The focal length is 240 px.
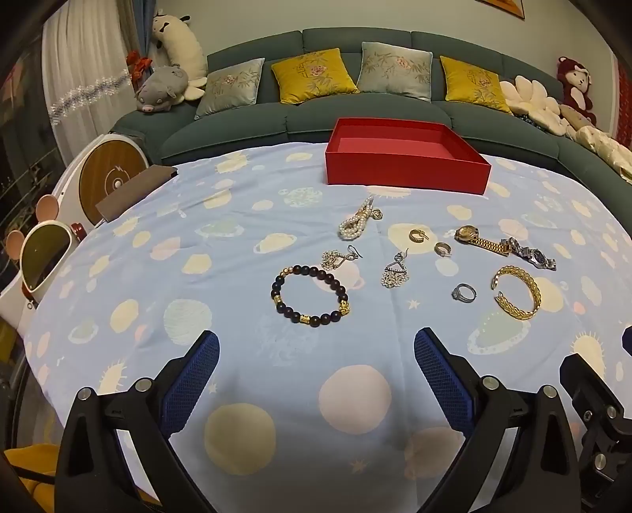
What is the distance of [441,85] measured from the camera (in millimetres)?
999

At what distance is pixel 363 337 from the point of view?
171 millimetres

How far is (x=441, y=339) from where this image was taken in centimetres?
15.9

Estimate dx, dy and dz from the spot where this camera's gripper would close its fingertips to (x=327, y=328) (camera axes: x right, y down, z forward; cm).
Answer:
(0.8, 1.2, 4.9)

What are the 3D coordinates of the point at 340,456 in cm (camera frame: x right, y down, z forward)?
(1.4, 11.3, 11.2)

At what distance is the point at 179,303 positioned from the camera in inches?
8.18

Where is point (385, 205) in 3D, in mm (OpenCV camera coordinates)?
(83, -73, 286)

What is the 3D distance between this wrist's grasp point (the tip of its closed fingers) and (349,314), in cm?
6.2

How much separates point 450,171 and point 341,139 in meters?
0.28

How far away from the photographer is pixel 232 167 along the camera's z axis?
0.43m

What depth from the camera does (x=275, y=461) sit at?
0.368 feet

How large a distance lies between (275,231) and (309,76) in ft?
4.03

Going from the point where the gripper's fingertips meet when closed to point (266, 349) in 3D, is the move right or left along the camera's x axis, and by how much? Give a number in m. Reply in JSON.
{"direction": "left", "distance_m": 0.038}

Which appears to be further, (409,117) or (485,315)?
(409,117)

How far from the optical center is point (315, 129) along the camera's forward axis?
88.4 centimetres

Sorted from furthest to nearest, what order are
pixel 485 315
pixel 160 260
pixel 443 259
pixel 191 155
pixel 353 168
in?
pixel 191 155 > pixel 353 168 > pixel 160 260 > pixel 443 259 > pixel 485 315

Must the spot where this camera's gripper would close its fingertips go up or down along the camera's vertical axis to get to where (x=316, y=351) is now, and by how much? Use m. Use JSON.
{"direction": "down", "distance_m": 0.026}

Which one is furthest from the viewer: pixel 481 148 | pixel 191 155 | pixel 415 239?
pixel 191 155

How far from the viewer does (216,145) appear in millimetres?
950

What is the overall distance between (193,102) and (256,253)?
1555 mm

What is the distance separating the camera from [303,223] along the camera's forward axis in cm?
27.6

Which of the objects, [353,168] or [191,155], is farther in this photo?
[191,155]

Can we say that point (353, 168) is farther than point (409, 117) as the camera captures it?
No

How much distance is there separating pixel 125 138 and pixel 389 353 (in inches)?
53.22

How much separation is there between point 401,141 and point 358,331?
456 mm

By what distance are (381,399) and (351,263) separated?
12.5 cm

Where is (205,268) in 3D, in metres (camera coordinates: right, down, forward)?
(-0.117, 0.004, 0.238)
